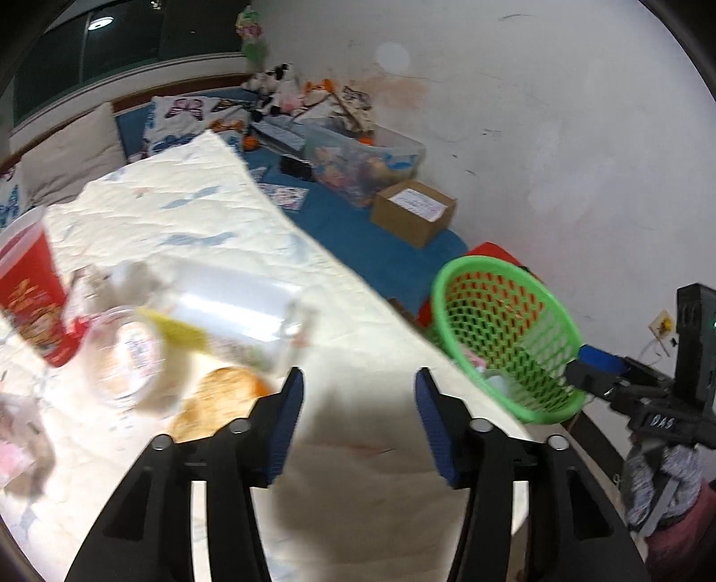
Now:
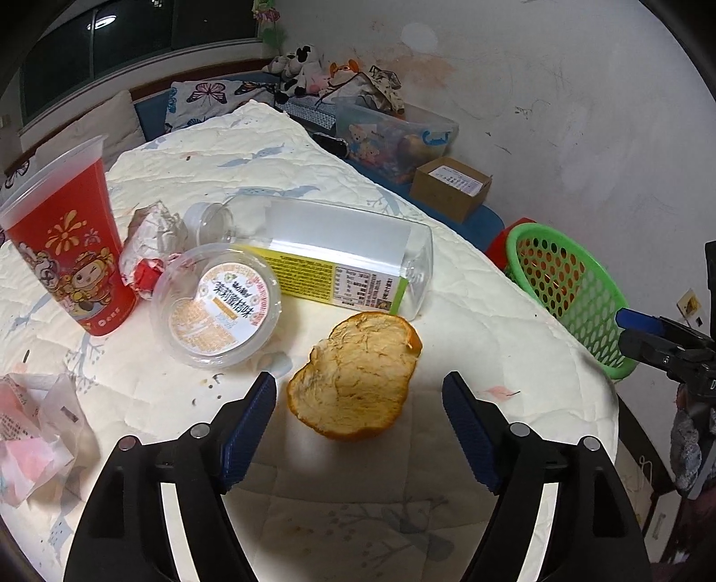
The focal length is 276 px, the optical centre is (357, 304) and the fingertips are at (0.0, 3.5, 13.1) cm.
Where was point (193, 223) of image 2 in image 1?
[118, 279]
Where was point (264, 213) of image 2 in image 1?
[171, 275]
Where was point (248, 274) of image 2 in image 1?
[146, 333]
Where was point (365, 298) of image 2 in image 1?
[236, 356]
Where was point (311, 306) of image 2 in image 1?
[200, 359]
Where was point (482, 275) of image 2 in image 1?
[377, 327]
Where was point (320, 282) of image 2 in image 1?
[203, 340]
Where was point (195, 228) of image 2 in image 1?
[119, 284]
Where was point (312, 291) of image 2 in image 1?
[200, 346]
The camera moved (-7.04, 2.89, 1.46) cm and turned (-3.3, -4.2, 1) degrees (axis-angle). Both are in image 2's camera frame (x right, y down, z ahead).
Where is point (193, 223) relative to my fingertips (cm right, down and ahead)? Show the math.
In image 1: (118, 279)
Lens distortion: too large to triangulate
Estimated depth: about 14.9 cm
Right of the camera: about -10.5 cm
Down from the camera: about -5.2 cm
Offset = (right, down, depth) - fingertips = (-10.5, -5.2, 14.9) - (0.0, 3.5, 13.1) = (-10.5, -8.7, 1.8) cm
Would closing now pinch that exact spot? no
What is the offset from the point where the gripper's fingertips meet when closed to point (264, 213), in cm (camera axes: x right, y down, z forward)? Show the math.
In image 1: (171, 275)
Lens distortion: too large to triangulate
Estimated depth: about 19.6 cm
Right of the camera: about -7.1 cm
Down from the camera: about -7.1 cm
Offset = (right, down, depth) - fingertips = (-7.1, -7.1, 19.6) - (0.0, 3.5, 13.1) = (-7.1, -10.6, 6.5) cm
Would closing now pinch that exact spot? no
